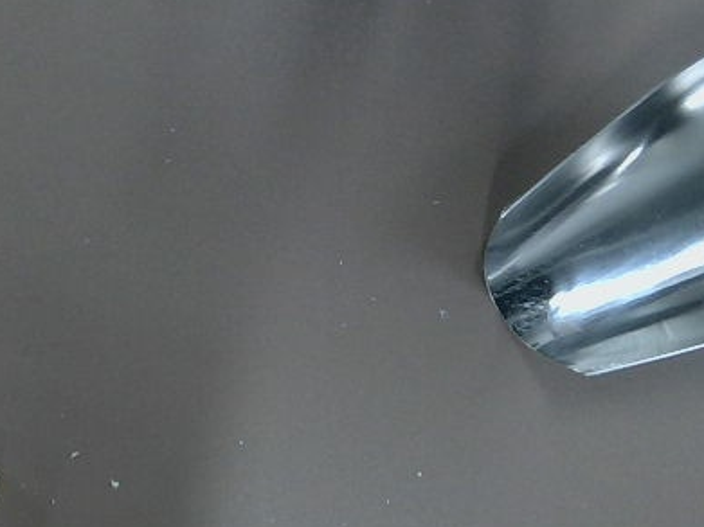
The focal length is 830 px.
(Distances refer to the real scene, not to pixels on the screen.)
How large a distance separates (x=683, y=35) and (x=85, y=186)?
23.8cm

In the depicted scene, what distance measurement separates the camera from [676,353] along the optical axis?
0.320 meters

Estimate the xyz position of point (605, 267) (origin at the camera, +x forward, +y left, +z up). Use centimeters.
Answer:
(31.3, -9.2, -0.1)

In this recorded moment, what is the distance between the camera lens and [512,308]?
1.048 ft

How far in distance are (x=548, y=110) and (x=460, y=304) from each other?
0.083m

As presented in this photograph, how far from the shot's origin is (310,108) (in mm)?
323

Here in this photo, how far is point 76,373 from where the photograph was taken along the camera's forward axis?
315 mm

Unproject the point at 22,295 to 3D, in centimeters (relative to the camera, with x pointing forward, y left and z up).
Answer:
(31.4, 12.8, -1.3)

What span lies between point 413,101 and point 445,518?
16.2 cm

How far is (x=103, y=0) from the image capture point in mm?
318

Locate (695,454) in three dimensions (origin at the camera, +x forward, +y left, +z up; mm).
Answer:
(333, -132, -74)

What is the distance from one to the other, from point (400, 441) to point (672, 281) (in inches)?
4.56

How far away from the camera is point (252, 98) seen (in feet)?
1.055

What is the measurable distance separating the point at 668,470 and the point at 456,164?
0.144 meters

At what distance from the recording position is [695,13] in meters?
0.335

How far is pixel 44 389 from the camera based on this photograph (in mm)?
314

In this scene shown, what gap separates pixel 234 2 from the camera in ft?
1.055

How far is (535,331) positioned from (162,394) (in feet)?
0.473
